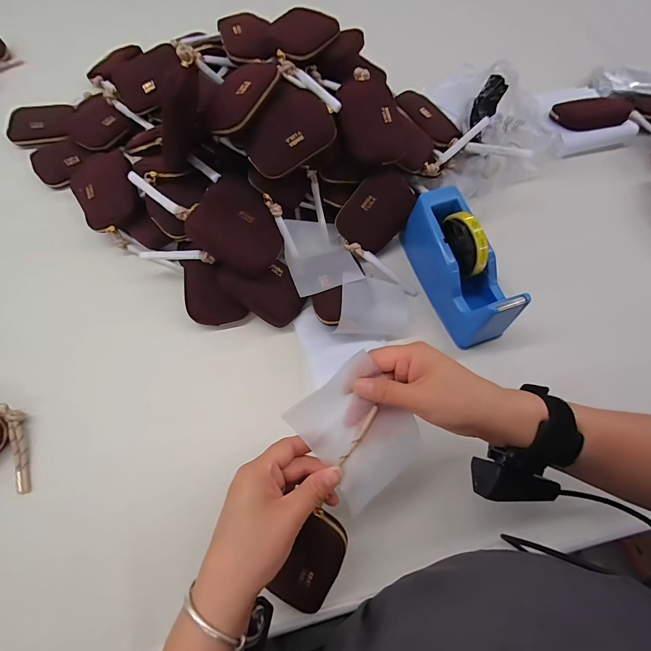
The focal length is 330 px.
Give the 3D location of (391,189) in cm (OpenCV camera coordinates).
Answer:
(9.6, -19.7, 48.2)

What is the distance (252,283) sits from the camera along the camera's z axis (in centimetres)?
44.4

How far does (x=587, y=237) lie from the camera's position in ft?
1.854

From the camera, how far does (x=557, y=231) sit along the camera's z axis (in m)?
0.569

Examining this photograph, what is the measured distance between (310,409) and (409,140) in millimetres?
415

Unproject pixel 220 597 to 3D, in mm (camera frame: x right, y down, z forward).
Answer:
(-67, 174, 213)

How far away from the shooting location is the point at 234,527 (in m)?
0.232

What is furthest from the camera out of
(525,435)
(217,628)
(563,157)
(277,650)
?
(563,157)

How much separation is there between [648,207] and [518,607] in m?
0.655

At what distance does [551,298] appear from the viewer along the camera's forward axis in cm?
56.9

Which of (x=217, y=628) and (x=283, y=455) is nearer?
(x=217, y=628)

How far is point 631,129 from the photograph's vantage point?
60.7 cm

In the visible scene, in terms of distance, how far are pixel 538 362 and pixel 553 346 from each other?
4.3 cm

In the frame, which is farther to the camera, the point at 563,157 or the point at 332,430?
the point at 563,157

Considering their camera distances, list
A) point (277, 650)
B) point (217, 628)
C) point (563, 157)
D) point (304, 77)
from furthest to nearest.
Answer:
point (563, 157)
point (304, 77)
point (277, 650)
point (217, 628)

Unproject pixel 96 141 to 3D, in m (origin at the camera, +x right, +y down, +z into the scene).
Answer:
(-0.394, -0.317, 0.574)

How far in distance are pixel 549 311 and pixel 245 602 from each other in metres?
0.611

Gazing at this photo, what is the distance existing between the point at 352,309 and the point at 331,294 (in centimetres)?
3.6

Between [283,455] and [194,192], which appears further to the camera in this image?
[194,192]

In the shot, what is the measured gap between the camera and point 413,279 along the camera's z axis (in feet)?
1.657

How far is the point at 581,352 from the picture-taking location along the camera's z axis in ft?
1.903

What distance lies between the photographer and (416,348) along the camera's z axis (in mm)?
286

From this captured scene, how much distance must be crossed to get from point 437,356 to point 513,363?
463 millimetres
